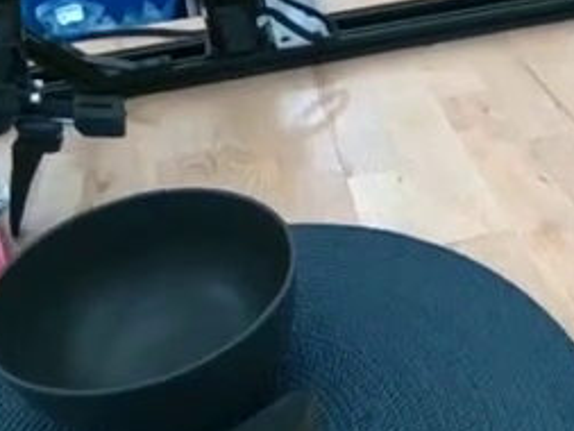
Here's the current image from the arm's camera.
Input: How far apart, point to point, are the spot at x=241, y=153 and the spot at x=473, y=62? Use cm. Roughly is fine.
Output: About 24 cm, straight-line.
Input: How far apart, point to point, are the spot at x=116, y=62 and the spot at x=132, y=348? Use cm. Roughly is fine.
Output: About 39 cm, straight-line.
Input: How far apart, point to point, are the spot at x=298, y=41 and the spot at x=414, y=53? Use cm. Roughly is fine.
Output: About 11 cm, straight-line.
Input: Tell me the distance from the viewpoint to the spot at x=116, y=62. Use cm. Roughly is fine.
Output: Around 73 cm.
